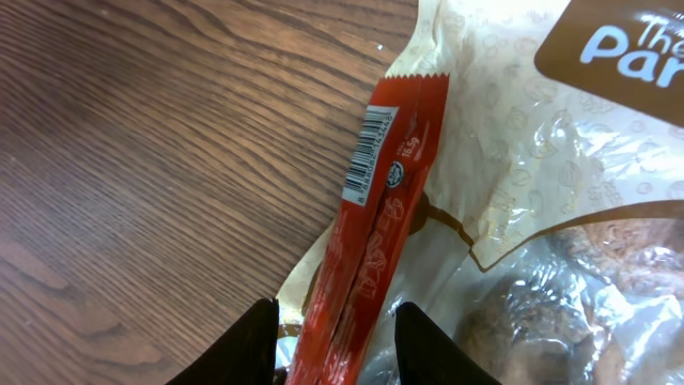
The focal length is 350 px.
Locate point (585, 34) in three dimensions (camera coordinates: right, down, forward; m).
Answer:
(0.062, -0.039, 0.086)

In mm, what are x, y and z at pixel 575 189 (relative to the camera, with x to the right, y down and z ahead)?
(56, 0, 82)

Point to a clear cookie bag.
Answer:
(535, 214)

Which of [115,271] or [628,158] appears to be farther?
[115,271]

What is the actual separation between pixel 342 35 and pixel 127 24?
0.350 feet

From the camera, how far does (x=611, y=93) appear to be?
0.262 ft

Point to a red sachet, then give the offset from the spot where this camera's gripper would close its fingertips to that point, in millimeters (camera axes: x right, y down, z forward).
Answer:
(363, 233), offset (8, -22, 9)

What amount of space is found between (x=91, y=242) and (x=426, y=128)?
0.577 ft

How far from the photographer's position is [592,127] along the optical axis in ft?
0.263

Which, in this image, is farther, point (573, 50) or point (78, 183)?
point (78, 183)

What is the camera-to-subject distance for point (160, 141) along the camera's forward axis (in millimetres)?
157

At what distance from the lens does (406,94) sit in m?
0.106

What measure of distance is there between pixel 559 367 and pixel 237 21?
159 millimetres

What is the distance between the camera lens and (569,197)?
0.083 metres

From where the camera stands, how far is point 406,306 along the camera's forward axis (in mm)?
87

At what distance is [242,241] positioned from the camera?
0.146 m

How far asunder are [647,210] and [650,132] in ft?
0.057

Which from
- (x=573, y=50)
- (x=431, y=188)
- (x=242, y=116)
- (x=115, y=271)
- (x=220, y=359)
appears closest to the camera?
(x=220, y=359)

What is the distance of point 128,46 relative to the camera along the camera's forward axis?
16.0cm
